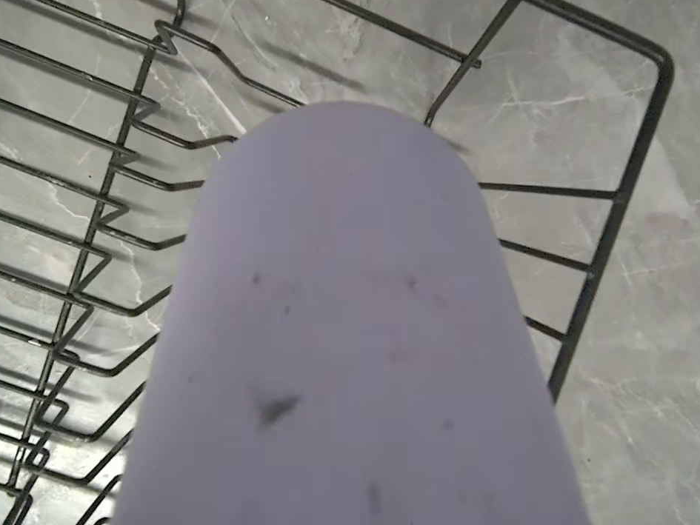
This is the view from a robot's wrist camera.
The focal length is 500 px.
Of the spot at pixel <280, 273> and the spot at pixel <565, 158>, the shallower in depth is the spot at pixel <280, 273>.
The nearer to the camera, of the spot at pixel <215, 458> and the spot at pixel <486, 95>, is the spot at pixel <215, 458>.
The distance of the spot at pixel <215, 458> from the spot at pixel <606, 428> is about 31.4 cm.
